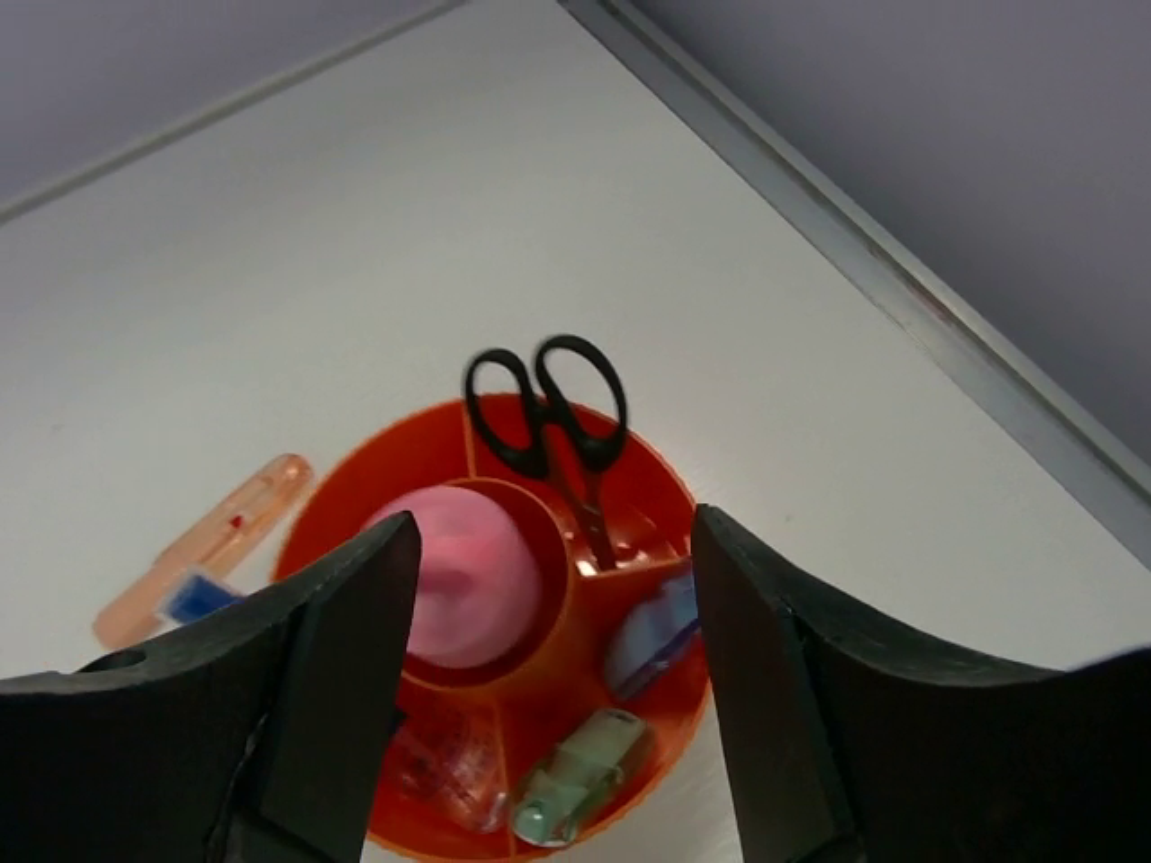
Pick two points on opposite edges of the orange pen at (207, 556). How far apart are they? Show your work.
True size ≈ 2.8 cm
Opposite edges: (187, 532), (224, 576)
Apparent size = √((224 − 187)² + (576 − 532)²) = 57 px
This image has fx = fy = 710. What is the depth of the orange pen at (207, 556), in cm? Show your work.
Distance = focal length × true size ÷ apparent size = 710 × 2.8 ÷ 57 = 34.9 cm
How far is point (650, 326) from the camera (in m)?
0.376
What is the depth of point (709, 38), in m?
0.483
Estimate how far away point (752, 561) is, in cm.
11.2
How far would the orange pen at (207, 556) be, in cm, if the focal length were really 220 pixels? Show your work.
Distance = focal length × true size ÷ apparent size = 220 × 2.8 ÷ 57 = 10.8 cm
